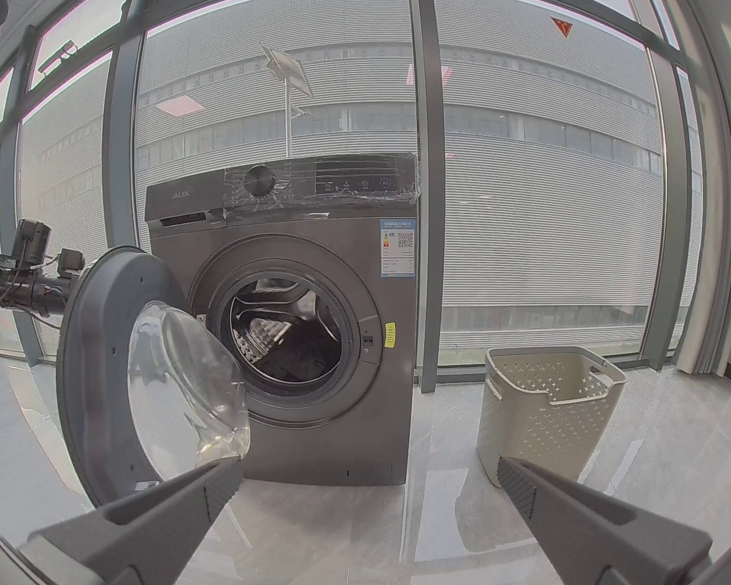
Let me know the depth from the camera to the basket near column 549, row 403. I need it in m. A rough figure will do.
0.54 m

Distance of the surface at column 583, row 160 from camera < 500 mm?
no

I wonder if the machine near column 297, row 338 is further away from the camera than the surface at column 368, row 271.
yes

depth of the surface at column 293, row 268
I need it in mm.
542 mm

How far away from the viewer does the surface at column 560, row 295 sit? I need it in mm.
1185 mm

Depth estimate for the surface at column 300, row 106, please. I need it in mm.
1050 mm

